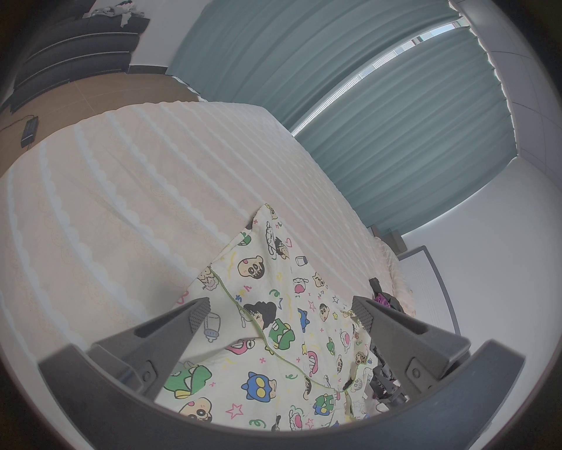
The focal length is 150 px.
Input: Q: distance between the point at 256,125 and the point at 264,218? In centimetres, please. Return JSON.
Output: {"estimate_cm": 54.0}
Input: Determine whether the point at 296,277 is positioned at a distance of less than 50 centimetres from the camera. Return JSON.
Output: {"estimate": true}
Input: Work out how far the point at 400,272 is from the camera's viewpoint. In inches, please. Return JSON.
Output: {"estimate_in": 45.4}
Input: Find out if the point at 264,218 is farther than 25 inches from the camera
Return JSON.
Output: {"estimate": false}
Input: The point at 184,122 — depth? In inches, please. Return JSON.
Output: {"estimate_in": 11.7}
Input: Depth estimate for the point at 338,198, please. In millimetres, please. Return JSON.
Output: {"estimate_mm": 978}
